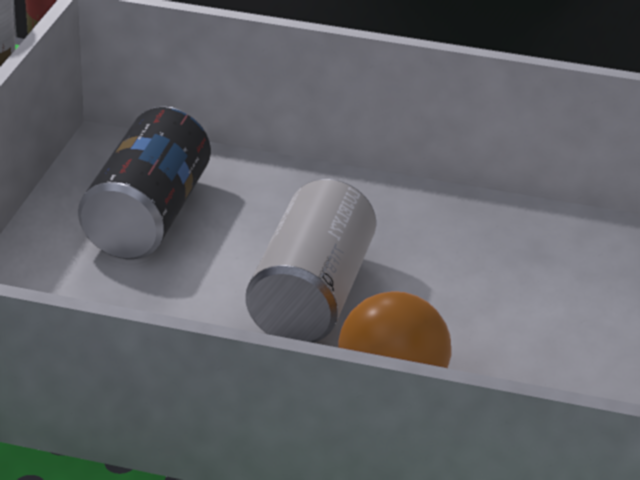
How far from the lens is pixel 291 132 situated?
4.738ft

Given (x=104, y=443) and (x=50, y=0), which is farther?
(x=50, y=0)

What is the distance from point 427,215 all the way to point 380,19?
2139 millimetres

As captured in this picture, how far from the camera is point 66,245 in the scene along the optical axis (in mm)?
1342

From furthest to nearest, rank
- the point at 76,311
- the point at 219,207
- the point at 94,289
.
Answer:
the point at 219,207, the point at 94,289, the point at 76,311

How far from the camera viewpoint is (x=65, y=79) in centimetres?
143.1

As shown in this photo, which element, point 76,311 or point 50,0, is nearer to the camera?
point 76,311

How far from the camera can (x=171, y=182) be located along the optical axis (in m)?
1.324

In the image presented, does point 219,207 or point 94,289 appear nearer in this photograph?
point 94,289

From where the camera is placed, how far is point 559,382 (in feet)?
4.026

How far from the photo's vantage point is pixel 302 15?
11.462 ft

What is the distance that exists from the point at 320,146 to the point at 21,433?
1.315 feet

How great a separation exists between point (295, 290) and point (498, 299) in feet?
0.552

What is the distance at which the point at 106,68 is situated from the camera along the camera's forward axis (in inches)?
57.34

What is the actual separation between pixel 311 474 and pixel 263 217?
32.0 centimetres

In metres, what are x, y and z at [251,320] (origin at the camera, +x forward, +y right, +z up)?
(1.274, -0.049, -0.057)

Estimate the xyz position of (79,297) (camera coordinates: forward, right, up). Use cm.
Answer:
(129.0, -17.3, -4.1)

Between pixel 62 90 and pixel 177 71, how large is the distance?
0.304ft

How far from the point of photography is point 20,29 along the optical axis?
134.27 inches

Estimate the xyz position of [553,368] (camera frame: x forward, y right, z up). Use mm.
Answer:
(1240, 161, -89)

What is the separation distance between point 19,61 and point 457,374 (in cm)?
46.8

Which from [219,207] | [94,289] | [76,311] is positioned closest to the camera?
[76,311]

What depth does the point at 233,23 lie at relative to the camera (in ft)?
4.600
